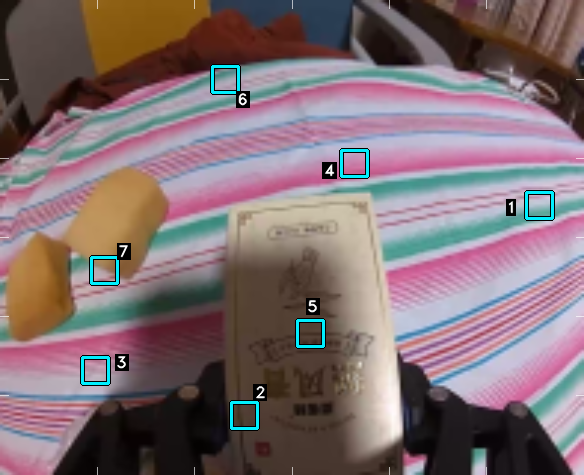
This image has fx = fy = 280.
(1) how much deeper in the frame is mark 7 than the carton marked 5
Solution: about 3.7 inches
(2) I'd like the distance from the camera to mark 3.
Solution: about 5.5 inches
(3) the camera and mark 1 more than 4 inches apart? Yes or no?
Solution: yes
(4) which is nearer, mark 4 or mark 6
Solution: mark 4
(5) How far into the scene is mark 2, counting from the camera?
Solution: about 2.9 inches
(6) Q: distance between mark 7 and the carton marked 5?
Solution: about 6.8 inches
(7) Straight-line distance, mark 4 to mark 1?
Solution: about 7.7 inches
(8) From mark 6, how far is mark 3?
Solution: about 12.1 inches
